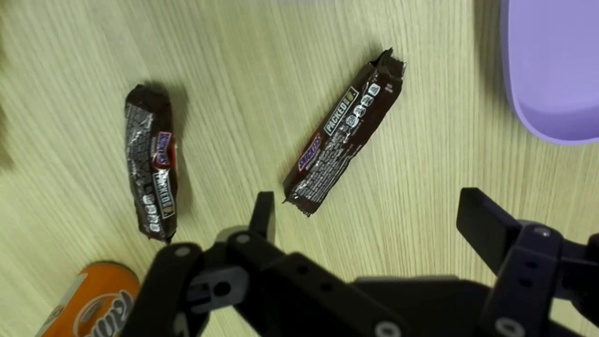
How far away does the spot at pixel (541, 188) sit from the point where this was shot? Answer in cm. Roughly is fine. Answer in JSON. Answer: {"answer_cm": 31}
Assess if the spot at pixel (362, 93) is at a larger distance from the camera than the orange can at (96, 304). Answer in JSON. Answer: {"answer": false}
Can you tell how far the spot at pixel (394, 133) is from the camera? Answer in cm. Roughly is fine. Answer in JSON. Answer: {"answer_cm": 28}
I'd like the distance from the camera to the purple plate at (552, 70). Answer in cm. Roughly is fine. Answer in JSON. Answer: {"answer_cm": 26}
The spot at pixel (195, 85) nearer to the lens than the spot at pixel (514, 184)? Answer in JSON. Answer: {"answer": true}
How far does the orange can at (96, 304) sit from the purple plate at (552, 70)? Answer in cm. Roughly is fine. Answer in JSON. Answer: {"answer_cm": 40}
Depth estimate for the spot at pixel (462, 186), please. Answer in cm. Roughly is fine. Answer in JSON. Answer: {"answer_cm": 30}
